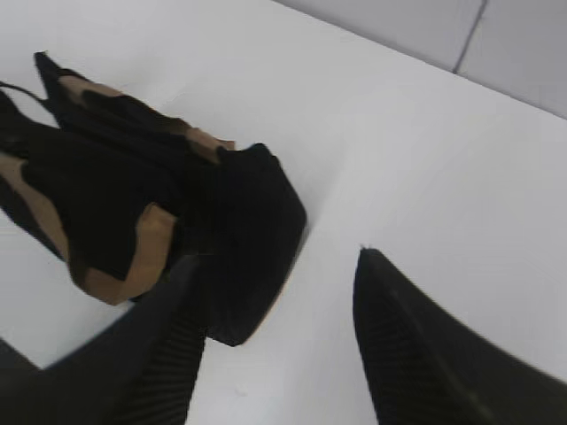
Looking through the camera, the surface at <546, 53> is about 48.0 cm away.
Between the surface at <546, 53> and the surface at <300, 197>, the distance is 31.1 cm.
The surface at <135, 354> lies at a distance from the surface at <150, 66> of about 59.1 cm.
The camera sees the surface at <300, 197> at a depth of 50.4 cm.
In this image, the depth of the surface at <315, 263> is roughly 47.0 cm.
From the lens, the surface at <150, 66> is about 60.3 cm away.
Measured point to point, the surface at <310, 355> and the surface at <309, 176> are 19.8 cm apart.
